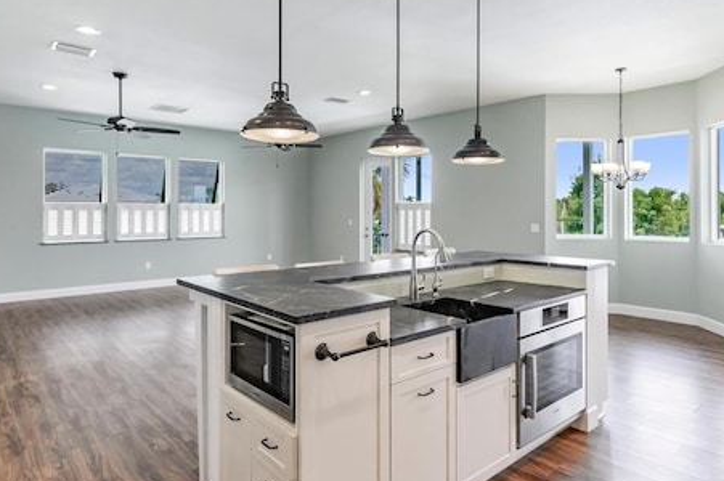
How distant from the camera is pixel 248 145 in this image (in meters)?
9.53

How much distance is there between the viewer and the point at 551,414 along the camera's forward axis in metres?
2.75

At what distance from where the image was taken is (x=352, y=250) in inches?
363

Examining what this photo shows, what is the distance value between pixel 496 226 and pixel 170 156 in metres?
5.81

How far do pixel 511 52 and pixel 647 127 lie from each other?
2.65 m

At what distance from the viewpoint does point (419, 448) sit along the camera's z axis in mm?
2100

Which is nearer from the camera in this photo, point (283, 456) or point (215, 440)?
point (283, 456)

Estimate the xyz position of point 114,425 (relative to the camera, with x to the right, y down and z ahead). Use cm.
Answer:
(-163, 122, 335)

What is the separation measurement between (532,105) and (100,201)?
6980 millimetres

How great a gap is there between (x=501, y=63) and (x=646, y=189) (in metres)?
2.83

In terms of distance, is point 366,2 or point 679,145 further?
point 679,145

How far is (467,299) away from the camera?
279 cm

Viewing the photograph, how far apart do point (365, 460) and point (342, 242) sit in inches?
299

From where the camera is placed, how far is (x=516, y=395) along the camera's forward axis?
8.36 ft

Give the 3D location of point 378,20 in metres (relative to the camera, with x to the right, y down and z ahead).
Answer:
(0.14, -1.79, 3.76)

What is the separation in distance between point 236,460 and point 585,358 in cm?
220

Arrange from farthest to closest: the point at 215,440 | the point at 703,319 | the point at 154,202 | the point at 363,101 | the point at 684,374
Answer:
the point at 154,202, the point at 363,101, the point at 703,319, the point at 684,374, the point at 215,440

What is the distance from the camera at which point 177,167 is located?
8729 mm

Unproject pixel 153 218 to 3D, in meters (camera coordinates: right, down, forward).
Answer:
(-3.64, -0.40, 8.64)

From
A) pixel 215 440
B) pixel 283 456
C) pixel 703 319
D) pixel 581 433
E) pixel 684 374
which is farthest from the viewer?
pixel 703 319

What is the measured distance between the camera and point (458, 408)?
2249 millimetres

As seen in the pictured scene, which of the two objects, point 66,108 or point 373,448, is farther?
point 66,108

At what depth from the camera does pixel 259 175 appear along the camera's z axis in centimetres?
970
